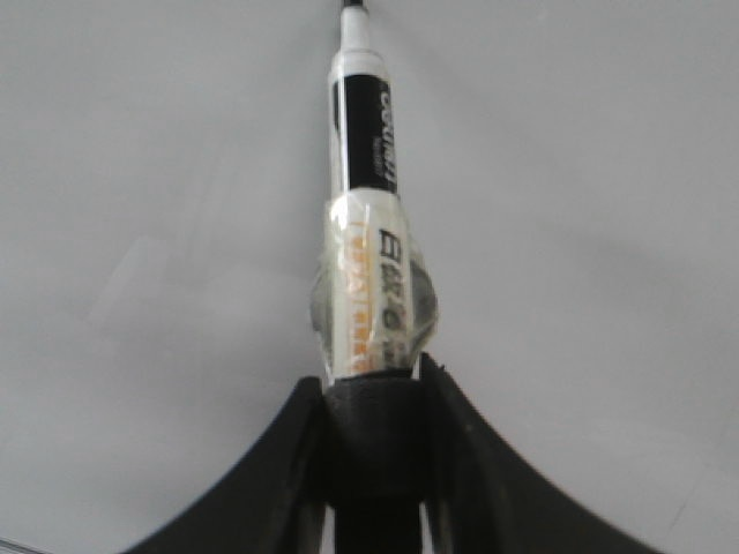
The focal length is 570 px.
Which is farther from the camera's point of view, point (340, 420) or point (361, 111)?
point (361, 111)

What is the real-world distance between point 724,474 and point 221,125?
203 millimetres

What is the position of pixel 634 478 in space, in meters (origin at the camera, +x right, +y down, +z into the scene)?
(0.095, 0.076, 0.203)

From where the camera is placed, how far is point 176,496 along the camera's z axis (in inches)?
10.03

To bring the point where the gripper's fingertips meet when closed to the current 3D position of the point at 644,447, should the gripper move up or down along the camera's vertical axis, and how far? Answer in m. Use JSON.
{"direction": "down", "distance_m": 0.031}

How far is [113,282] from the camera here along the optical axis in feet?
0.649

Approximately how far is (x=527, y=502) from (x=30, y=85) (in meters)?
0.183

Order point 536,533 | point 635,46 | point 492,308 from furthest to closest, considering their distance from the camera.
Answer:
point 492,308, point 635,46, point 536,533

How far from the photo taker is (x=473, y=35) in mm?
159

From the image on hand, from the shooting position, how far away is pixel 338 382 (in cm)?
10.9

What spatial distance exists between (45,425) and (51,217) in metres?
0.105

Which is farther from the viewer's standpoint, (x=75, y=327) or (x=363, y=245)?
(x=75, y=327)

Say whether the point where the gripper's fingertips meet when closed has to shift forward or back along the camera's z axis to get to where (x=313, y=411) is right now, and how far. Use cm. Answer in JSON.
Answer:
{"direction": "back", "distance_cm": 2.0}

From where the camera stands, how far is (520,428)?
201 mm

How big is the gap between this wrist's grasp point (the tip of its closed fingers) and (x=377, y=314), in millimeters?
21

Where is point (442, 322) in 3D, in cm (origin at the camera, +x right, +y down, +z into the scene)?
(2.5, 1.9, 18.5)

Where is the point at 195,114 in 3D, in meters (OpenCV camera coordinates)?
(-0.051, -0.045, 0.172)

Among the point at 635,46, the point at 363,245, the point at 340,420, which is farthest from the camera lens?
the point at 635,46

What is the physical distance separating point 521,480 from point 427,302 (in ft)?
0.183

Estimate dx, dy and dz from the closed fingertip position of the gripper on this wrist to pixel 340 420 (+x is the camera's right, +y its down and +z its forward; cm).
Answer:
(-0.7, -0.5, -2.0)

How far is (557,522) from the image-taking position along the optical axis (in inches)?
2.58

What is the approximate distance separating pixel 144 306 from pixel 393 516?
0.136 meters

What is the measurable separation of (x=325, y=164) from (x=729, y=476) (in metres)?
0.172

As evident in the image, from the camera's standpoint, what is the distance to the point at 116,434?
0.783 ft

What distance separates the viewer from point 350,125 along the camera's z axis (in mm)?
136

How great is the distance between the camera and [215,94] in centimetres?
16.9

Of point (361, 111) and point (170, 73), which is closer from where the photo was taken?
point (361, 111)
